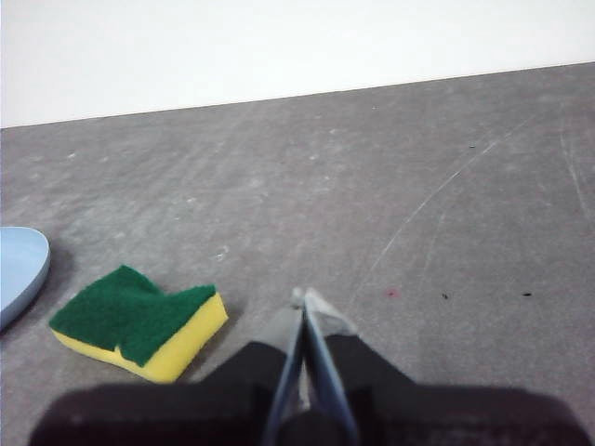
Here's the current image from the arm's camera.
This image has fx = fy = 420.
how long is the sponge at pixel [138, 321]
In mm, please. Digits only. Answer: 100
Which one is farther, camera-wise: the sponge at pixel [138, 321] or the plate at pixel [20, 268]? Answer: plate
the sponge at pixel [138, 321], width
In mm, please. Digits only. Answer: 61
